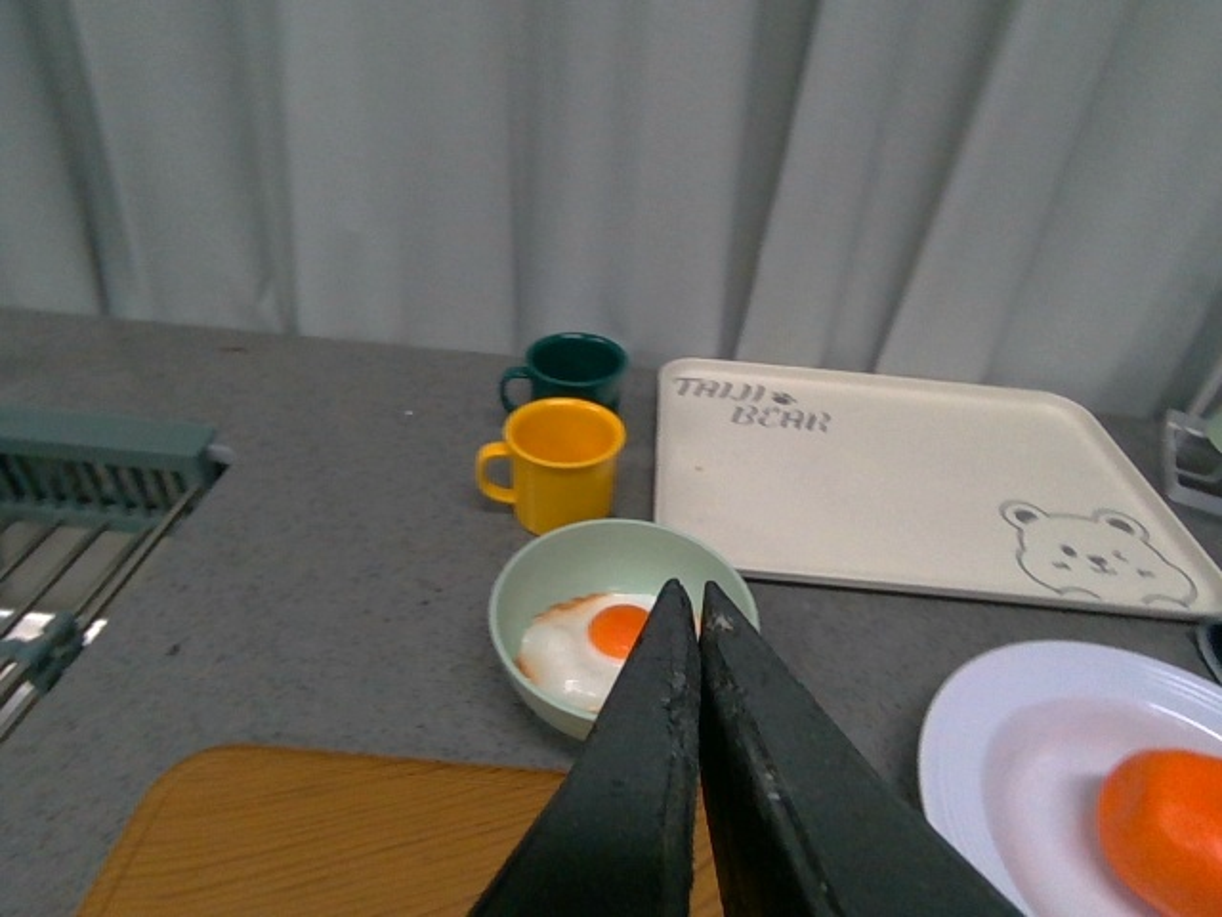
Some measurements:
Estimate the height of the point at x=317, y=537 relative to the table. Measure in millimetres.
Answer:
It's 0 mm up.
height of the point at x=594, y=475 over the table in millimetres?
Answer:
Its height is 54 mm.
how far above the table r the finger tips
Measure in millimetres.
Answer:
The drop is 260 mm.
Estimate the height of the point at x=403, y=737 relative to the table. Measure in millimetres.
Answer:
Its height is 0 mm.
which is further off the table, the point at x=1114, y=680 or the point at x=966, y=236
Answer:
The point at x=966, y=236 is higher.
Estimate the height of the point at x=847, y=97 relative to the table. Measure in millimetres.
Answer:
It's 246 mm up.
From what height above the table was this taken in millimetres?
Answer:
It's 333 mm up.
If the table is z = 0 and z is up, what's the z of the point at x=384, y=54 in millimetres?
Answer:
It's 249 mm up.
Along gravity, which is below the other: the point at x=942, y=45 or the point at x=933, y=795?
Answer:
The point at x=933, y=795 is lower.
